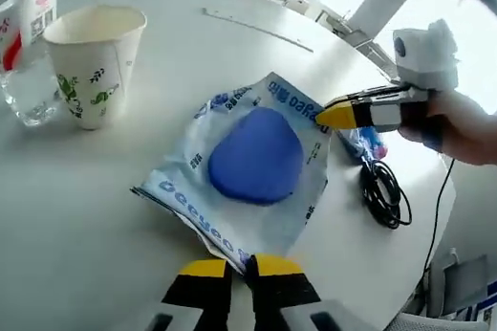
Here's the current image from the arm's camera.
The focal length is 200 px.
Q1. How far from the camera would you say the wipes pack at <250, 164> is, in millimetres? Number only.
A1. 153

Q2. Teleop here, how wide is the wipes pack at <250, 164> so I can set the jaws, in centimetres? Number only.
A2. 12.3

